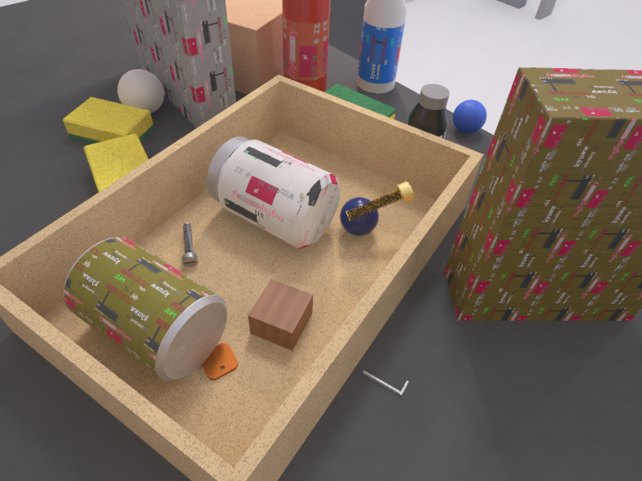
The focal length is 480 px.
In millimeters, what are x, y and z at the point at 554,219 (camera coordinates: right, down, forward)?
(166, -15, 337)

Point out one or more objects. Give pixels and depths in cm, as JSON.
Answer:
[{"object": "key", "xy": [219, 361], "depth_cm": 39.1}, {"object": "can", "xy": [145, 307], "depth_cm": 33.9}, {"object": "jar", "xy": [274, 190], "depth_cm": 43.5}, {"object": "bolt", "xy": [392, 197], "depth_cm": 45.6}]

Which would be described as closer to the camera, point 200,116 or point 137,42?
point 200,116

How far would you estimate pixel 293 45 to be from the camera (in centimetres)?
60.2

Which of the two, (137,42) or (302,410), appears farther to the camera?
(137,42)

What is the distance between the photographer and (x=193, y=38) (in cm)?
52.1

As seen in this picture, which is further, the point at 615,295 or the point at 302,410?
the point at 615,295

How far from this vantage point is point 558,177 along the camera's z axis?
0.31 meters

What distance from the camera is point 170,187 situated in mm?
483

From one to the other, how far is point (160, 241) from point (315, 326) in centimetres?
18.5

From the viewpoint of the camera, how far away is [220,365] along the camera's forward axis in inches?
15.29

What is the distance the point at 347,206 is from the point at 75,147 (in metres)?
0.35

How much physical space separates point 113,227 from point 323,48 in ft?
1.15

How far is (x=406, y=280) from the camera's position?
1.386 ft

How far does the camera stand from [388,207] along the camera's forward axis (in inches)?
20.77

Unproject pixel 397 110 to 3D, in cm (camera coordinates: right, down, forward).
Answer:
(10.7, -18.3, 66.6)

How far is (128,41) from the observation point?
774mm

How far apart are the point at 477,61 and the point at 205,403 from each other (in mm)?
2565
